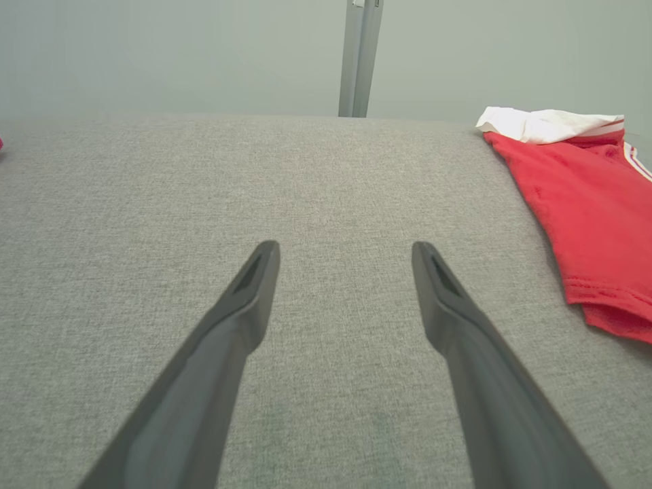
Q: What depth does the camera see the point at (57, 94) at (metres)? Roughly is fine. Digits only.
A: 0.57
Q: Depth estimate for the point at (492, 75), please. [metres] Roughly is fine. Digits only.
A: 0.69
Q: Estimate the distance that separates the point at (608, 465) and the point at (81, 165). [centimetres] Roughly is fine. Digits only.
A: 38
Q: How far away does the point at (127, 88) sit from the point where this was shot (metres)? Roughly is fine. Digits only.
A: 0.59
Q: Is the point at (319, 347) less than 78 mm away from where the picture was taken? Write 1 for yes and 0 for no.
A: 0
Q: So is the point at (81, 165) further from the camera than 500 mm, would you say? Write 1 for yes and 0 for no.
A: 0
